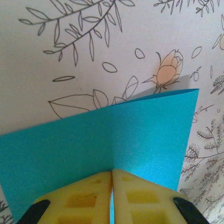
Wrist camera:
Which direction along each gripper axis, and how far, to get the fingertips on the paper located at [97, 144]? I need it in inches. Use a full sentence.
To land the fingertips on the paper located at [97, 144], translate the gripper 0.3 inches to the left, 0.9 inches up and 0.1 inches back.

